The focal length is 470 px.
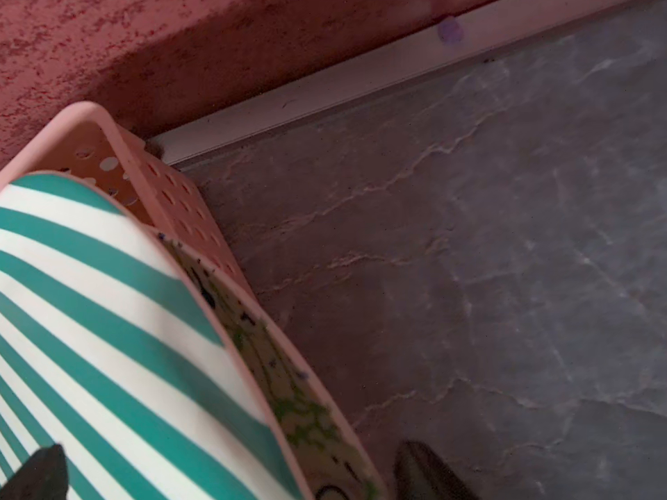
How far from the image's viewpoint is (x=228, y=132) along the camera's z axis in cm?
26.5

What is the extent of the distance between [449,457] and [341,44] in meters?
0.18

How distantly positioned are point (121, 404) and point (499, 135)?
0.18 metres

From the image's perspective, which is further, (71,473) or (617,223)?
(617,223)

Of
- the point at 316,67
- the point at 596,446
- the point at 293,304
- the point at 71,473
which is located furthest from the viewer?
the point at 316,67

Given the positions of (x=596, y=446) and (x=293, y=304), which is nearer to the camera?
(x=596, y=446)

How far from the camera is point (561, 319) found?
7.98 inches

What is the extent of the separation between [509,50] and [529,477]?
0.16 meters

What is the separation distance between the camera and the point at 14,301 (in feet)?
0.55

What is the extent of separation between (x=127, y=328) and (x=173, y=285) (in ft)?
0.09

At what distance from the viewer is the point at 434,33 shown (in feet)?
0.80

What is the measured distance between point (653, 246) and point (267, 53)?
0.572ft

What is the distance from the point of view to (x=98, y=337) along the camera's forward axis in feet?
0.41

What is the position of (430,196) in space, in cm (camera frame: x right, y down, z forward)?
(3.9, -2.3, 21.7)

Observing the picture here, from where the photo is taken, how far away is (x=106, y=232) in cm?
11.3

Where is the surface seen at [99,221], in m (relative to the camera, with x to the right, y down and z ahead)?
(-0.062, -0.007, 0.114)

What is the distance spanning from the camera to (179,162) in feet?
0.88

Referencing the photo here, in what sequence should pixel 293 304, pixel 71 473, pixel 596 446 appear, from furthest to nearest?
pixel 293 304
pixel 596 446
pixel 71 473

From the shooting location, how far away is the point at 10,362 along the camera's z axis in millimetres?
178

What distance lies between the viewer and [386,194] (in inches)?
8.69

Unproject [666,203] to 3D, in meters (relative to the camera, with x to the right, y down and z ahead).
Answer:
(0.115, -0.017, 0.200)

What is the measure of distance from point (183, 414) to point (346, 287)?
0.403 feet

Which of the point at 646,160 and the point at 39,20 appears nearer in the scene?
the point at 39,20
